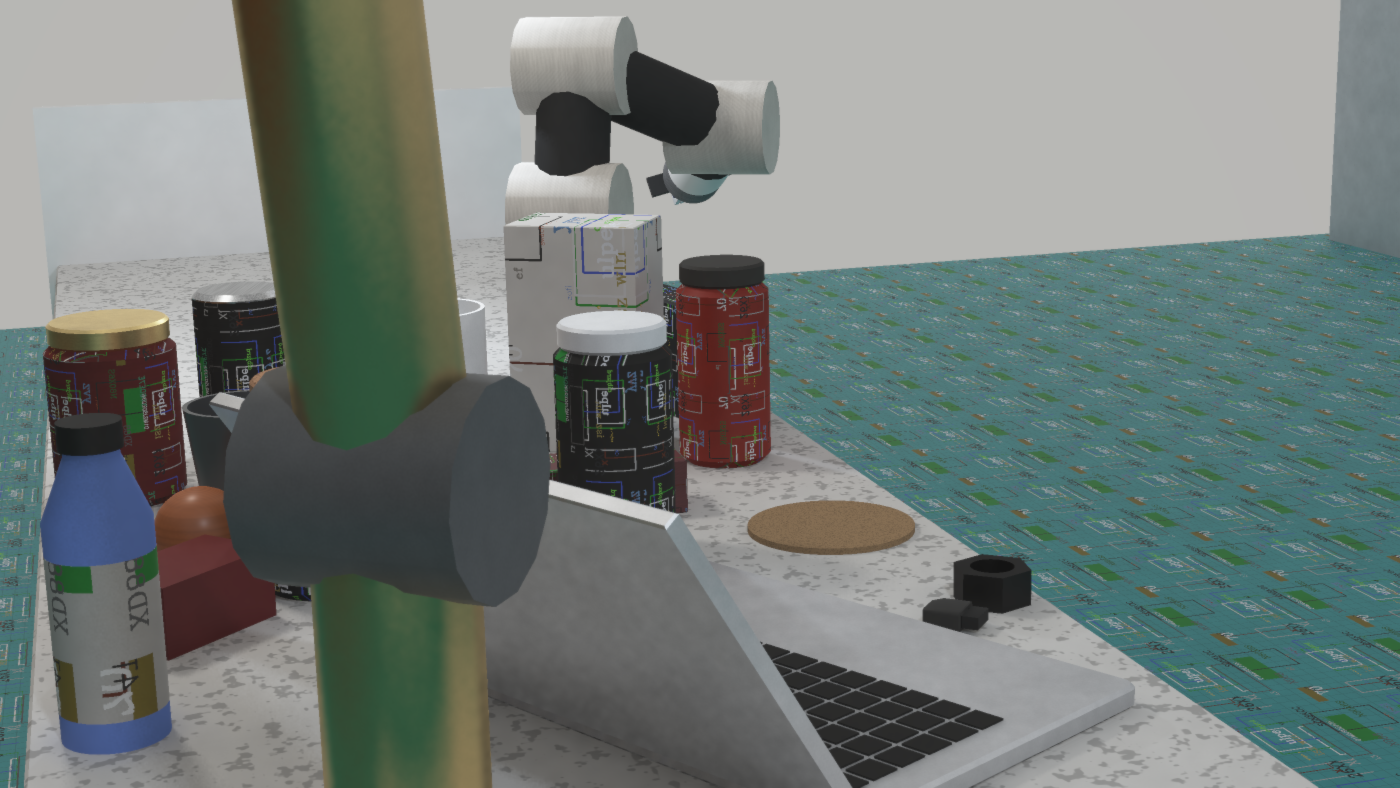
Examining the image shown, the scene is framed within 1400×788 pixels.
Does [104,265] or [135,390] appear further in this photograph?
[104,265]

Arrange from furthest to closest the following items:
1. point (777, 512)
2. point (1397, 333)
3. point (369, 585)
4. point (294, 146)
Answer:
point (1397, 333) > point (777, 512) > point (369, 585) > point (294, 146)

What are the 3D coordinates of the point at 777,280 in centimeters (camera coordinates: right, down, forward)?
(22.7, -33.2, 594.9)

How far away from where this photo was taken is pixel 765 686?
78.1cm

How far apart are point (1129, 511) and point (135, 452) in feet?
8.245

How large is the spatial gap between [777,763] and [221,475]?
523 millimetres

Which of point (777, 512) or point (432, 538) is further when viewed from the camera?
point (777, 512)

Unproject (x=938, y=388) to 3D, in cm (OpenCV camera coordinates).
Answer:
(53.2, -1.2, 454.2)

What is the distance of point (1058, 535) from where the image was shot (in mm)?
3449

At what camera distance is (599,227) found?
1.425 metres

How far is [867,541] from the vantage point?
1.232 meters

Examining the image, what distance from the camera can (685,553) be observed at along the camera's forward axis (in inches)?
29.03

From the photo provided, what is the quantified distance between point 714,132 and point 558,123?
0.146m

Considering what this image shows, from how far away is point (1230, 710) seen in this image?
267.8 cm

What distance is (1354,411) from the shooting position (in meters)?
4.252

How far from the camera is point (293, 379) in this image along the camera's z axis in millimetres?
652

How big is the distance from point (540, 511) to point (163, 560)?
0.477 m
